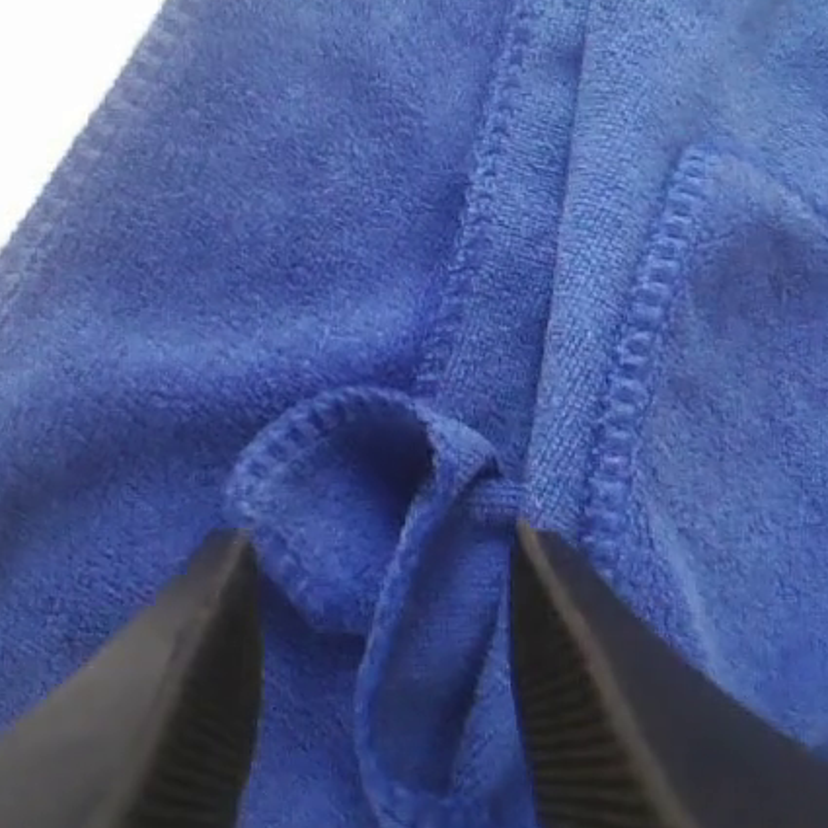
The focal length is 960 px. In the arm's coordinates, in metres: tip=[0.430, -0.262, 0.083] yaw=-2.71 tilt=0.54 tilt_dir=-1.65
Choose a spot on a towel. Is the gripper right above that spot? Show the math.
Towel: pixel (445, 232)
Going straight down, the gripper lands at: (322, 567)
Offset right in the picture ≈ 0.024 m
Offset up in the picture ≈ 0.057 m
Picture right, in the arm's axes = (cos(yaw), sin(yaw)) = (cos(-2.71), sin(-2.71)) = (-0.908, -0.418)
Picture up, in the arm's axes = (-sin(yaw), cos(yaw)) = (0.418, -0.908)
Move = offset right · picture right + offset up · picture up = 0.024 · (-0.908, -0.418) + 0.057 · (0.418, -0.908) = (0.002, -0.062) m
Target = tip + move = (0.430, -0.262) + (0.002, -0.062) = (0.432, -0.324) m
Distance to move = √(0.002² + (-0.062)²) = 0.062 m
Lined up (within 0.02 m)? 0.062 ≥ 0.02, so no
